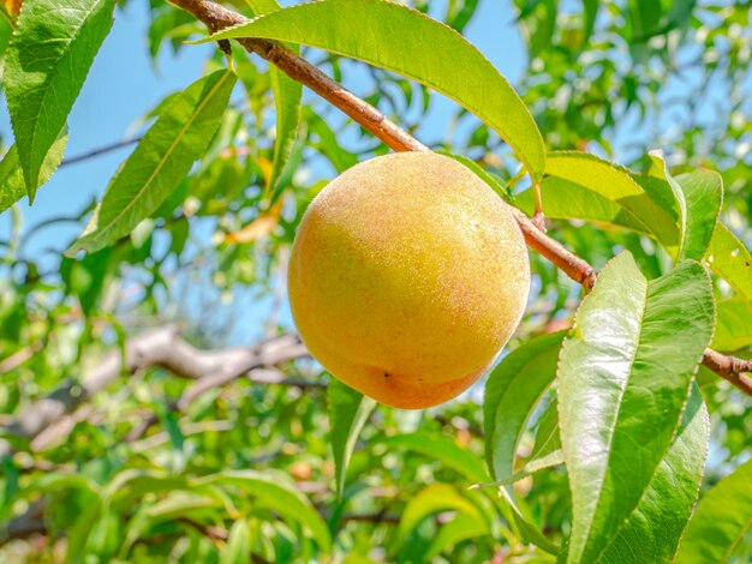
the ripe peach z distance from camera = 33 cm.
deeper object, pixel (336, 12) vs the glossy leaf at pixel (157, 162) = The glossy leaf at pixel (157, 162).
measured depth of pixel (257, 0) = 37 cm.
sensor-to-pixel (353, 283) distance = 33 cm.
